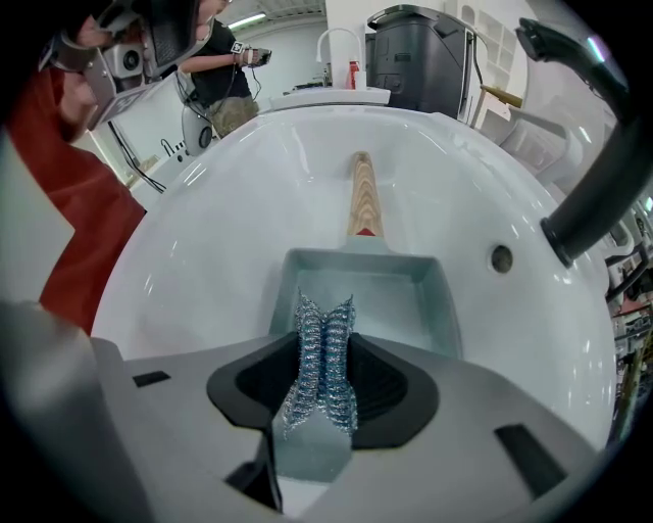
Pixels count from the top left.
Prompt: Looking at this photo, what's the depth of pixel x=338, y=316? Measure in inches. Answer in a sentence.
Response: From the lens, pixel x=338, y=316 is about 3 inches away.

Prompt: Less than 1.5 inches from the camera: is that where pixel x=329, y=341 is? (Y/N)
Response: N

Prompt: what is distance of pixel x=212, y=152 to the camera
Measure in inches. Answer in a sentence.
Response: Looking through the camera, pixel x=212, y=152 is about 6 inches away.

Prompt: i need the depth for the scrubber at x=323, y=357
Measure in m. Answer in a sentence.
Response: From where the picture was taken, the scrubber at x=323, y=357 is about 0.07 meters away.

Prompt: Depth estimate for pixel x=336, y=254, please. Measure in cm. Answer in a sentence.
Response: Relative to the camera, pixel x=336, y=254 sits at a depth of 15 centimeters.

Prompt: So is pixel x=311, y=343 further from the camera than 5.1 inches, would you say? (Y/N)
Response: N

